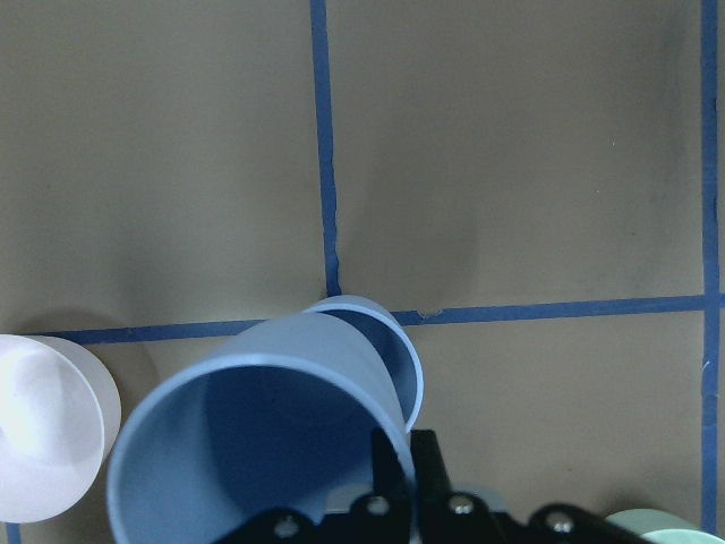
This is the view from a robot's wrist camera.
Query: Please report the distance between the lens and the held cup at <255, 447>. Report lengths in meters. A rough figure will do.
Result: 0.21 m.
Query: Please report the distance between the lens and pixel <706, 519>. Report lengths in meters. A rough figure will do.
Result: 0.35 m.
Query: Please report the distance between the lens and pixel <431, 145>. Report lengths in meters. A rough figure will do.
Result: 0.33 m.
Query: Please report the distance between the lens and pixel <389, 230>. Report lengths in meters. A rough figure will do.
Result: 0.34 m.
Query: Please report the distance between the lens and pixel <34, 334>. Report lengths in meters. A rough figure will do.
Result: 0.36 m.
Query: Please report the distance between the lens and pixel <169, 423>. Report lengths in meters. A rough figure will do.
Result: 0.16 m.
